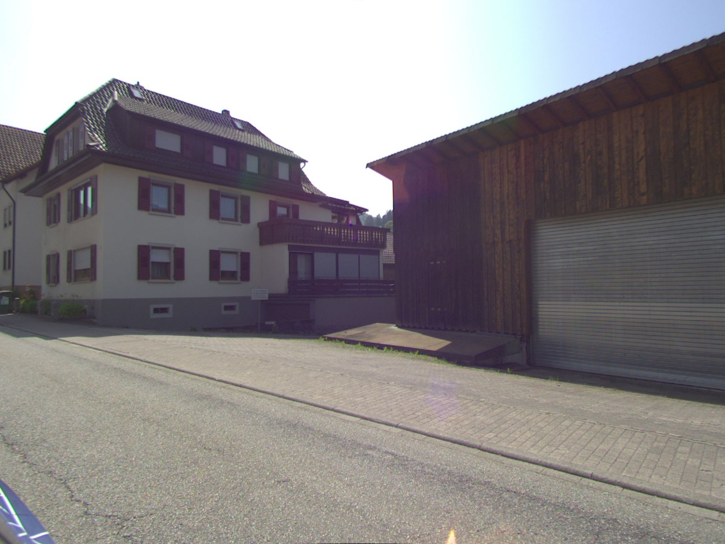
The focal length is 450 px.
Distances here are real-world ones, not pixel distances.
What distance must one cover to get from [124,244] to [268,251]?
280 inches

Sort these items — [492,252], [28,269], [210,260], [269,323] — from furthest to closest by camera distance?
[28,269] > [210,260] > [269,323] > [492,252]

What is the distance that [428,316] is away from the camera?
16.7 metres

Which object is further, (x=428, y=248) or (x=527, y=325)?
(x=428, y=248)

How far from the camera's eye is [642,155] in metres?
11.1

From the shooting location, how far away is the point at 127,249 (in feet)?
64.0

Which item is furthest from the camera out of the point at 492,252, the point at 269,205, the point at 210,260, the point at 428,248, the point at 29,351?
the point at 269,205

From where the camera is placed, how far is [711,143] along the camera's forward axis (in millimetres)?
9975

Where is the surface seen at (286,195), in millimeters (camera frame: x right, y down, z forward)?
(-4375, -4296, 25956)

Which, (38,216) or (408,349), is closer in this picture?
(408,349)

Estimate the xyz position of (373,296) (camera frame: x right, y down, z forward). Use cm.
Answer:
(58, 124, 2378)

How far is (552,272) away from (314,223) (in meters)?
13.9

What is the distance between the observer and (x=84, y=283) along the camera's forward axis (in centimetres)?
1987

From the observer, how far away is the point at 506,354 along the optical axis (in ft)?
42.8

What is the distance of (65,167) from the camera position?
1974cm

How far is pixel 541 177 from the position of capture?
43.1 ft

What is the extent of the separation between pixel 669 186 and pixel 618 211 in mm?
1399

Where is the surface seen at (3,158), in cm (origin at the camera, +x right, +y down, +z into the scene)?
(-2313, -707, 2904)

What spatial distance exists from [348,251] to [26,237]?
2100cm

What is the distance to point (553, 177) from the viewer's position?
12.8 meters

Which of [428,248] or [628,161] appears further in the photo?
[428,248]

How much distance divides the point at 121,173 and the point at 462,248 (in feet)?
48.4

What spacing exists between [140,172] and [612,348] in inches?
761
